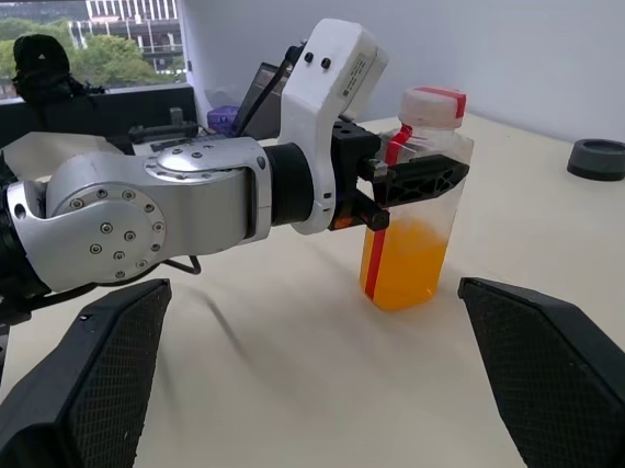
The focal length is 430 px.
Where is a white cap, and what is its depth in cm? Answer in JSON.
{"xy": [434, 107], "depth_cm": 26.6}
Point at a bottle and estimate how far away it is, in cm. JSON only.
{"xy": [402, 255], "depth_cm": 32.1}
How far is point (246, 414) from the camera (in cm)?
26.1
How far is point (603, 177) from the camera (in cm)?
53.5
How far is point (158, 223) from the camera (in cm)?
21.7
